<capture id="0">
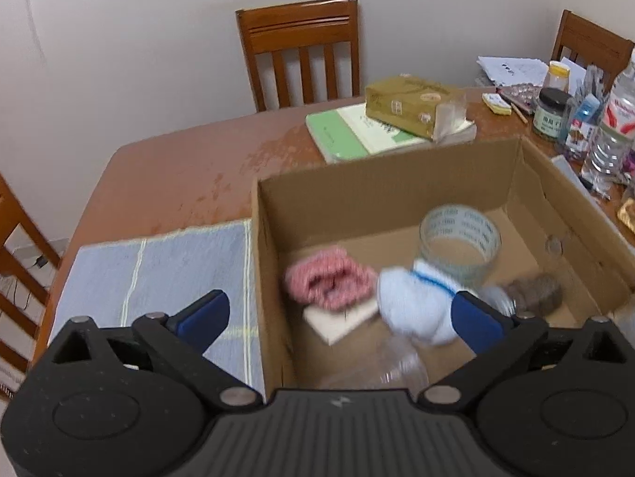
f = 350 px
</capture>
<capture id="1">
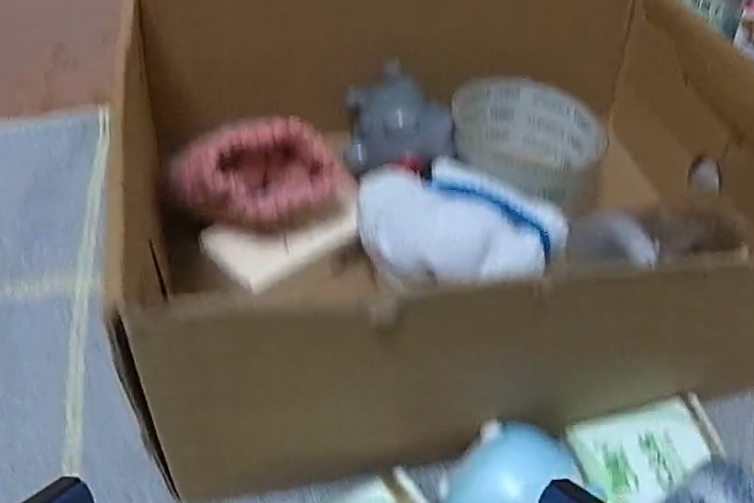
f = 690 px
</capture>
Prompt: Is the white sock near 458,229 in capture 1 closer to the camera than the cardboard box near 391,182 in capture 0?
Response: Yes.

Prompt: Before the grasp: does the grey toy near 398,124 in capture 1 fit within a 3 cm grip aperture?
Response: No.

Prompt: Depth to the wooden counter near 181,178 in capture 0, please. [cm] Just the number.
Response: 50.5

